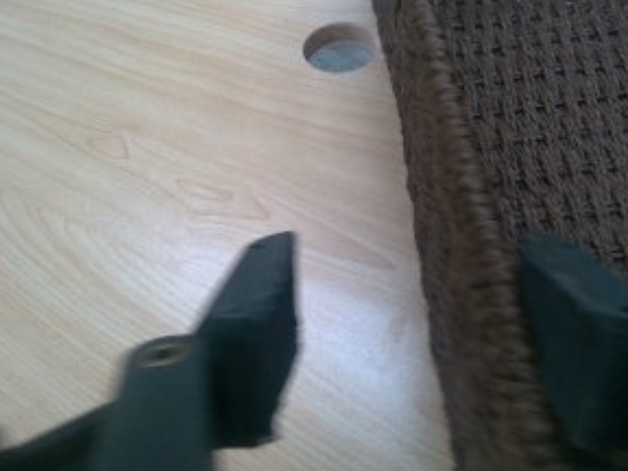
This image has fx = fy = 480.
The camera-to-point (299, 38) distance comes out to 32.2 cm.
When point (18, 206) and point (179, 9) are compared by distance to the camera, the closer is point (18, 206).
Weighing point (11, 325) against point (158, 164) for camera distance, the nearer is point (11, 325).
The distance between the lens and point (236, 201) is 26.2 cm.
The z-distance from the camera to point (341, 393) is 20.3 cm.
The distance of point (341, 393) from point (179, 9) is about 29.9 cm.
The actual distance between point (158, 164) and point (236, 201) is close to 5.8 cm.
